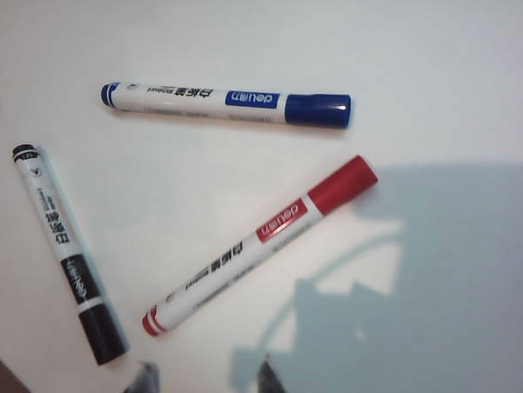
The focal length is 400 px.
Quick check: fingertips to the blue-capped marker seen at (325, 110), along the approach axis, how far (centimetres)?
12.9 centimeters.

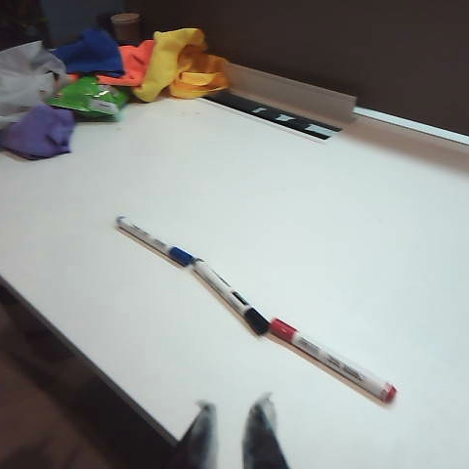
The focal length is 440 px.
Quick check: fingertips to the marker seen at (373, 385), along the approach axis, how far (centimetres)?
21.9 centimeters.

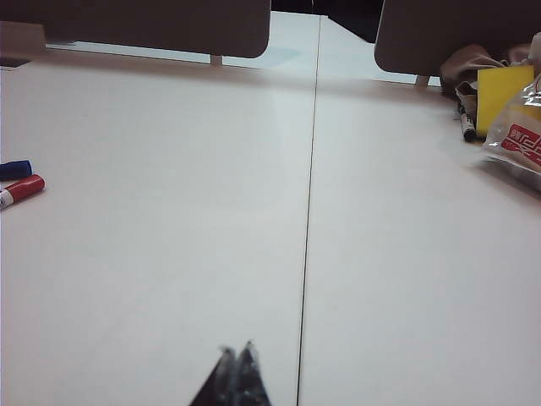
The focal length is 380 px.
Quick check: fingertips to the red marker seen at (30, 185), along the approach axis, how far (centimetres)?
24.4 centimeters.

